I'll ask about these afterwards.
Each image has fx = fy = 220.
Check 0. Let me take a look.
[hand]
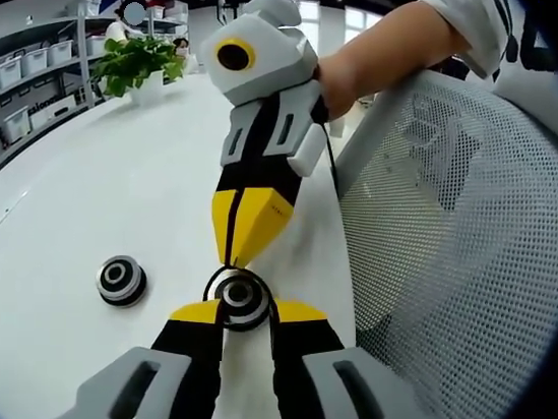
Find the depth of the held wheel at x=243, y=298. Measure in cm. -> 13.0 cm
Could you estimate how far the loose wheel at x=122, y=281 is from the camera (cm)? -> 12.1 cm
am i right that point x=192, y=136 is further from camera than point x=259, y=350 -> Yes
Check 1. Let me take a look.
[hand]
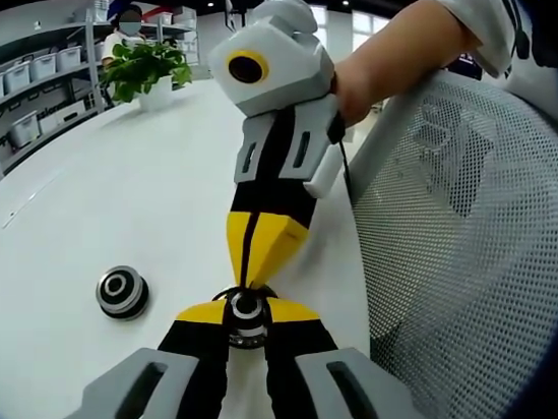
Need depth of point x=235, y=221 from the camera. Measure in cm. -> 13.6 cm
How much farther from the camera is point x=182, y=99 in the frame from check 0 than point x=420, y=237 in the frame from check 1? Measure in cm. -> 48.2 cm
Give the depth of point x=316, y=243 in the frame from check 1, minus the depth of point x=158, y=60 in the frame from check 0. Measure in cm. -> -33.6 cm
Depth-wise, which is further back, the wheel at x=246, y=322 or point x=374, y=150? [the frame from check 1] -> Point x=374, y=150
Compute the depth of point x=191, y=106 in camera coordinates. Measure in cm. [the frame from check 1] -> 64.2 cm
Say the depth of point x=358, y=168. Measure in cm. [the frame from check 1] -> 28.3 cm
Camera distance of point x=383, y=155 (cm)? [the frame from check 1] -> 24.9 cm
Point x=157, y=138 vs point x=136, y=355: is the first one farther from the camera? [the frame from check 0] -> Yes
